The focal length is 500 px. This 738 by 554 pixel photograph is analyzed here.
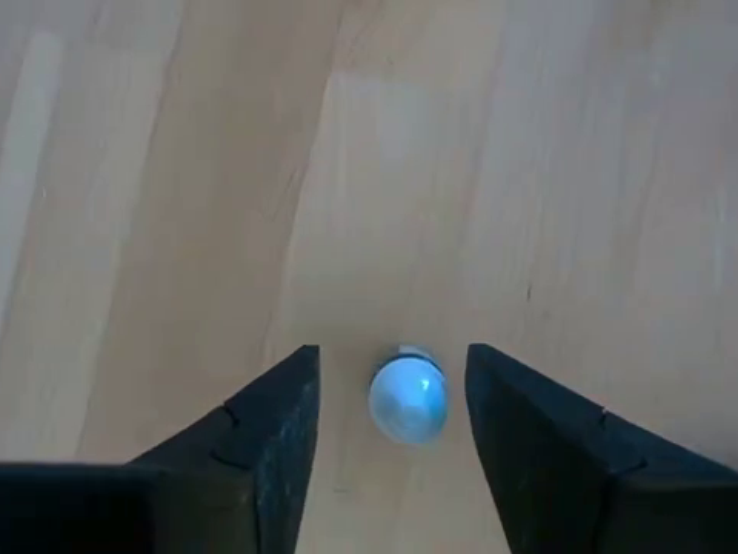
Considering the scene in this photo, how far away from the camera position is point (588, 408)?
0.076m

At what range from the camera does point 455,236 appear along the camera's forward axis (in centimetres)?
13.6

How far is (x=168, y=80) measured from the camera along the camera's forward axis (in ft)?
0.455

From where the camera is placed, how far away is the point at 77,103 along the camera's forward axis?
138 millimetres

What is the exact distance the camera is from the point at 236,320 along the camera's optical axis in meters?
0.135

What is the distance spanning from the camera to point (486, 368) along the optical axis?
0.094 m

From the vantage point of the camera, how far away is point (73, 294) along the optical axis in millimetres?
135

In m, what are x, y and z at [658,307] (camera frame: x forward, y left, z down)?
(0.135, -0.076, 0.008)

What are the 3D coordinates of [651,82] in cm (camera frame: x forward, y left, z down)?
(13.9, -7.5, -5.2)

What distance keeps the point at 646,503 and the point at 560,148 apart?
0.348 feet

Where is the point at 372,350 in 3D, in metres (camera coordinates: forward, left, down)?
(0.135, -0.001, 0.020)

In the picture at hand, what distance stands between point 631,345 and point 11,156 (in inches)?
7.11

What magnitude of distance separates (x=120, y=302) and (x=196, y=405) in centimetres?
3.6

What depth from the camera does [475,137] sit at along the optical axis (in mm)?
138

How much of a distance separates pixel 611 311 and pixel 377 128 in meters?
0.079

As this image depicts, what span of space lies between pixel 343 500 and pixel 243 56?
0.126 metres

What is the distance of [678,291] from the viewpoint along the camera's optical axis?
0.136 m

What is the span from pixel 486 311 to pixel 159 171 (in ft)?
0.324
